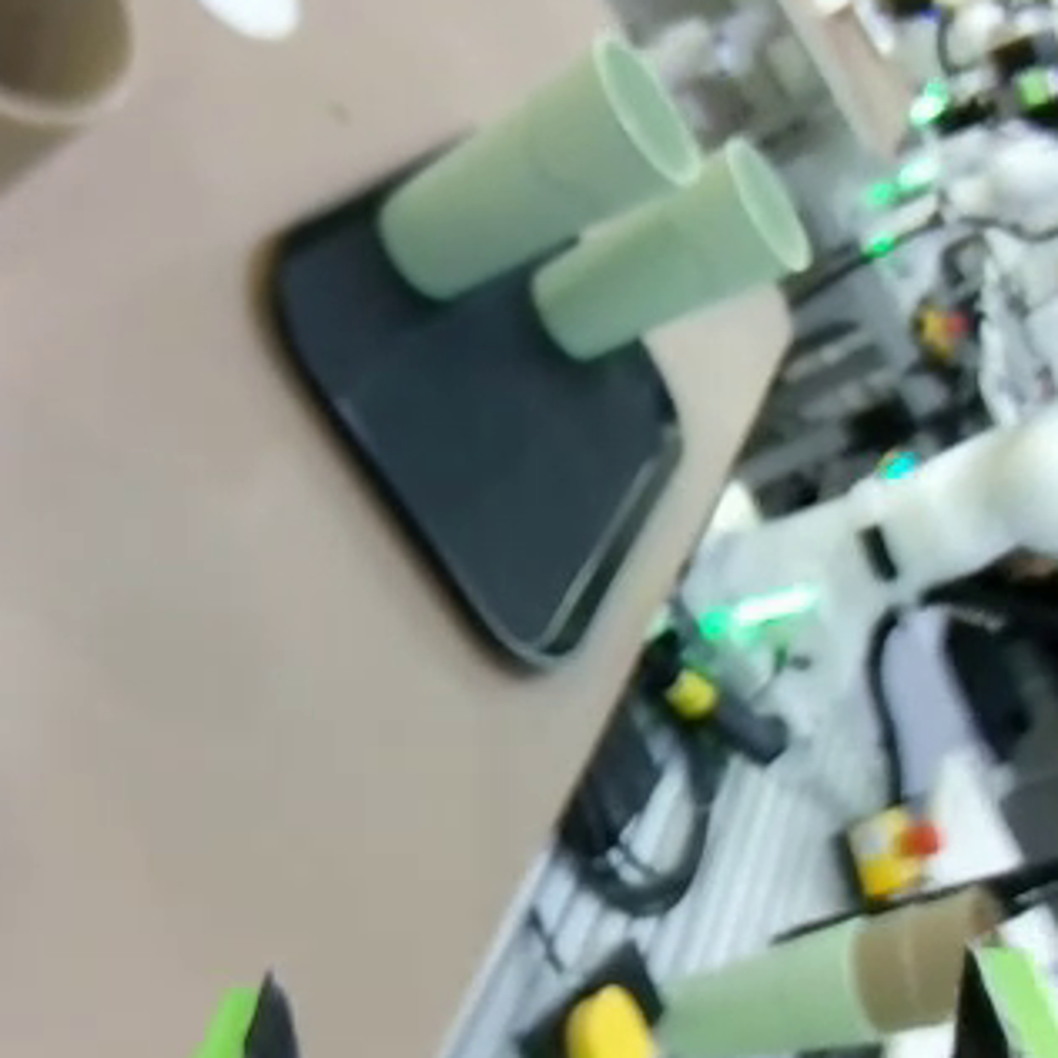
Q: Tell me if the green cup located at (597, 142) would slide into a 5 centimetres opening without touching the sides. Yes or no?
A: No.
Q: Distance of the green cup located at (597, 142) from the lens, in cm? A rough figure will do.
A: 57 centimetres.
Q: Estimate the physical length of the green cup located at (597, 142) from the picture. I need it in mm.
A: 176 millimetres.
